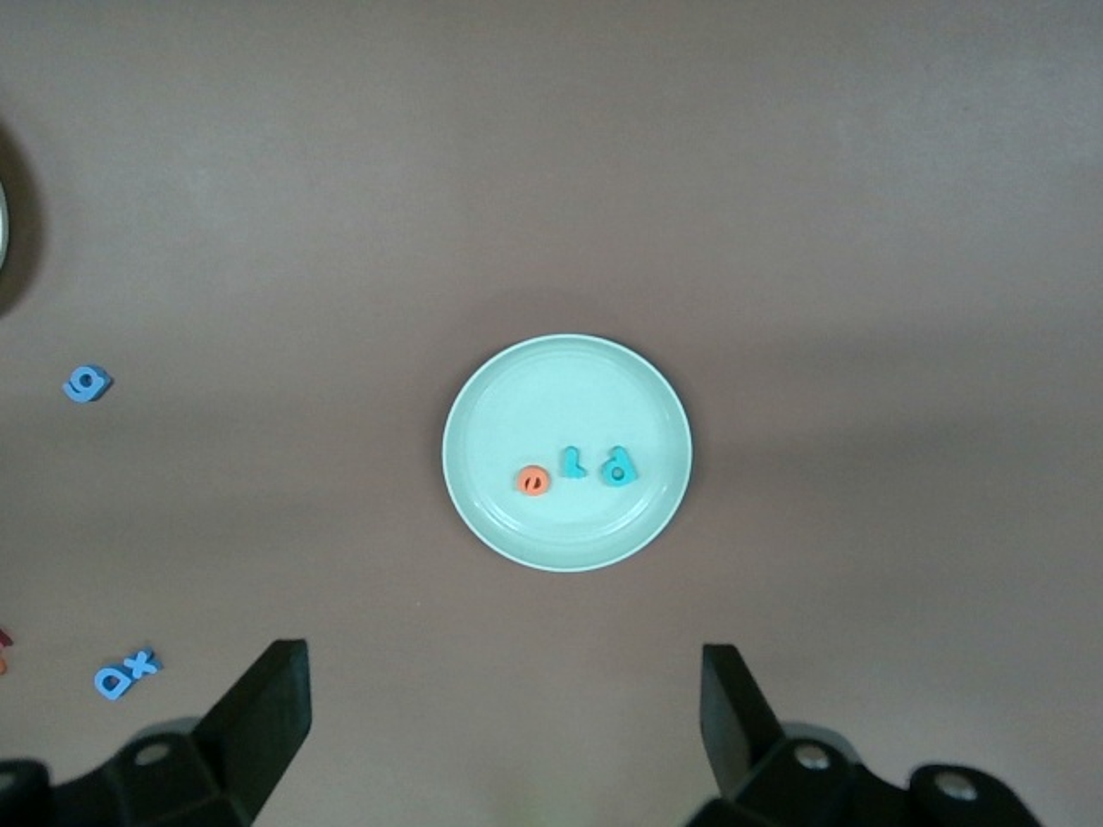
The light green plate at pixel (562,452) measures 199 mm across.
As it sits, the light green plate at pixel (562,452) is 17 mm tall.
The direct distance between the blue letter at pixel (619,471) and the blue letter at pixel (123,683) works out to 502 mm.
